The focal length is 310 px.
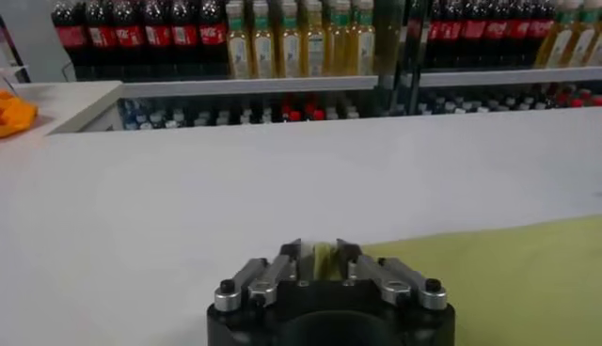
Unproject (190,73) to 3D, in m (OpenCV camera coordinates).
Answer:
(-0.317, -0.297, 0.883)

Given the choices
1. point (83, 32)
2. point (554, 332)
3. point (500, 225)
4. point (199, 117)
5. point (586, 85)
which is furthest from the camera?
point (586, 85)

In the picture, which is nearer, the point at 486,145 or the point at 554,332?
the point at 554,332

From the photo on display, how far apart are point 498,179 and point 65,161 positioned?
47.5 centimetres

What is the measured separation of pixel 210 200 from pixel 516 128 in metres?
0.420

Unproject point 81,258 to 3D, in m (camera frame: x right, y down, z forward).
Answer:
(-0.164, 0.060, 0.230)

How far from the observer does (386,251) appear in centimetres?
23.5

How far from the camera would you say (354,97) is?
1110 mm

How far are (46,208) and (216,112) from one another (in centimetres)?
83.9

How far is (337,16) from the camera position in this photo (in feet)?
2.820

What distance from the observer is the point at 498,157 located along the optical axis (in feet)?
1.180

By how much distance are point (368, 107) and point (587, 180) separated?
0.746m

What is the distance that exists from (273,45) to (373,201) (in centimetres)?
72.9

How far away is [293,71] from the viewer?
906 mm

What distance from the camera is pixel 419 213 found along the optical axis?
27.3 centimetres

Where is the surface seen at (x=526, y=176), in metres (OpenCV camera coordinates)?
(0.238, -0.002, 0.325)

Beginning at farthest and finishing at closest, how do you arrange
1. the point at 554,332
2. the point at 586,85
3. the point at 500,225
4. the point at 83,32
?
1. the point at 586,85
2. the point at 83,32
3. the point at 500,225
4. the point at 554,332

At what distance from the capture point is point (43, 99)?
0.554m

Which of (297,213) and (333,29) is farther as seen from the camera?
(333,29)

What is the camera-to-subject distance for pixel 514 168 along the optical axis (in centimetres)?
33.8

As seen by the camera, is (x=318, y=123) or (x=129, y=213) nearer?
(x=129, y=213)

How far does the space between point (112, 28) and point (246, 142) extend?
686 millimetres

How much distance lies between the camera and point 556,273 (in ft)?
0.712
